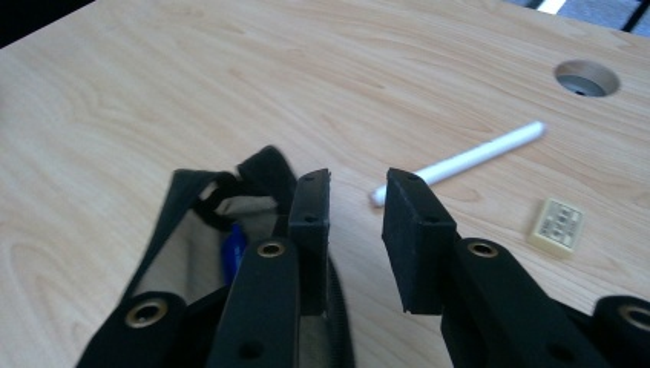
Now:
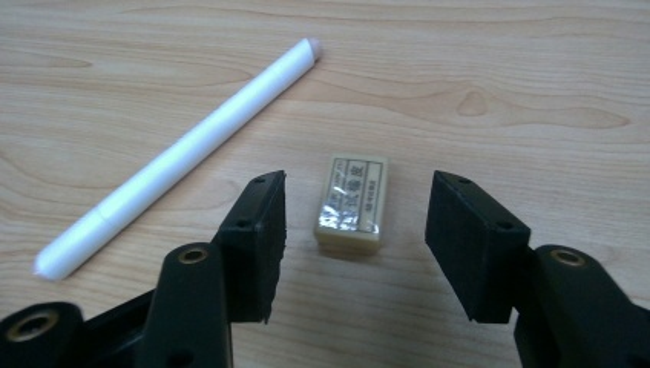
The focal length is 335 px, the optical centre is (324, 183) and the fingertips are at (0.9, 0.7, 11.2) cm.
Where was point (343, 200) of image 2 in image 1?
[554, 225]
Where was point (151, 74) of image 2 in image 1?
[423, 107]
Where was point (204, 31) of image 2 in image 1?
[459, 89]
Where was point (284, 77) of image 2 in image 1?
[519, 141]
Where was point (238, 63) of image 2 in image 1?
[482, 119]
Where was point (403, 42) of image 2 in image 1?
[602, 143]
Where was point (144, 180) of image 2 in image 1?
[426, 174]
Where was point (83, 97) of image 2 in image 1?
[379, 107]
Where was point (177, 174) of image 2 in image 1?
[443, 176]
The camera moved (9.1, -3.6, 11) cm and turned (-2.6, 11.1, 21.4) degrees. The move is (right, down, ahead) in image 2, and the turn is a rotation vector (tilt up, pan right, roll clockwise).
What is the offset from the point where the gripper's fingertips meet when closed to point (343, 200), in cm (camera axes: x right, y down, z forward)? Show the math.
Same point in image 1: (554, 225)
Lens distortion: small
Without the rotation = (554, 225) rotated by (2.6, -11.1, -21.4) degrees = (467, 140)
Disparity in x = 467 − 343 = 124 px
Pixels from centre = 467 − 324 = 143 px
Depth = (focal length × move right − pixels from centre × move ahead) / disparity = (335 × 9.1 − 143 × 11) / 124 = (3048.5 − 1573) / 124 = 1475.5 / 124 = 11.9 cm
Right of the camera = (x − centre x) × depth / focal length = (343 − 324) × 11.9 / 335 = 0.7 cm
Down from the camera = (y − centre y) × depth / focal length = (200 − 183) × 11.9 / 335 = 0.6 cm
Offset = (right, down, depth) − fingertips = (0.7, 0.6, 11.9) − (0.9, 0.7, 11.2) = (-0.2, -0.1, 0.7) cm
Between the fingers? maybe
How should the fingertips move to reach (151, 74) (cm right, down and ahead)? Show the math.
Same point in image 1: (423, 107)
Lens distortion: small
Without the rotation = (423, 107) rotated by (2.6, -11.1, -21.4) degrees = (321, 75)
Disparity in x = 321 − 151 = 170 px
Pixels from centre = 321 − 324 = -3 px
Depth = (focal length × move right − pixels from centre × move ahead) / disparity = (335 × 9.1 − (-3) × 11) / 170 = (3048.5 − (-33)) / 170 = 3081.5 / 170 = 18.1 cm
Right of the camera ≈ -9.5 cm
Down from the camera ≈ -6.0 cm
Offset = (right, down, depth) − fingertips = (-9.5, -6.0, 18.1) − (0.9, 0.7, 11.2) = (-10.4, -6.7, 6.9) cm
Between the fingers? no
